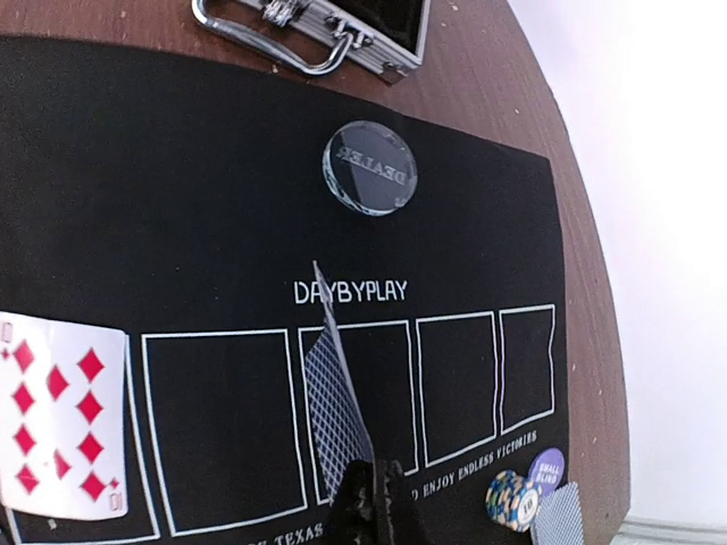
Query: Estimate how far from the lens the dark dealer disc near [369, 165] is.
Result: About 22.3 cm.
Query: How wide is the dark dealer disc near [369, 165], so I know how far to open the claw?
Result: About 5.9 cm.
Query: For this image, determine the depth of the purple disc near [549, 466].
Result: About 28.6 cm.
